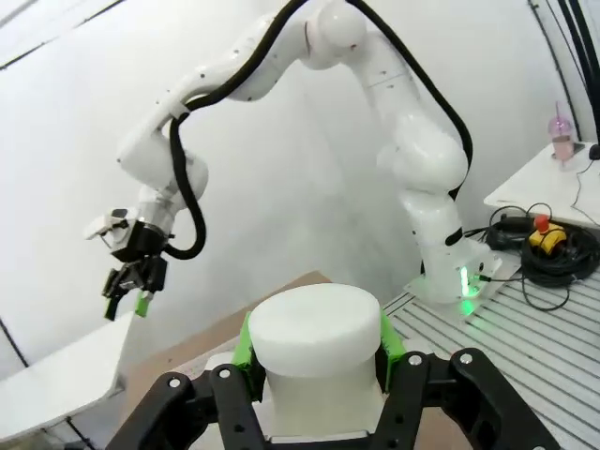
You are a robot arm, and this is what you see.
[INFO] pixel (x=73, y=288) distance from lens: 117 cm
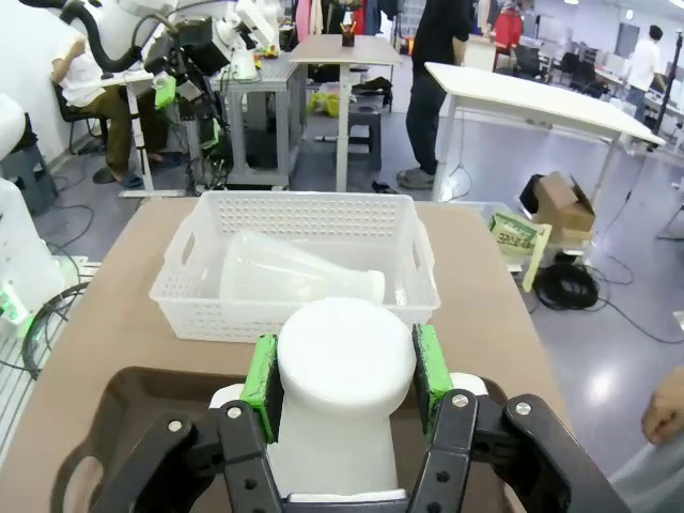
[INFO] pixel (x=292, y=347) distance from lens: 13 cm
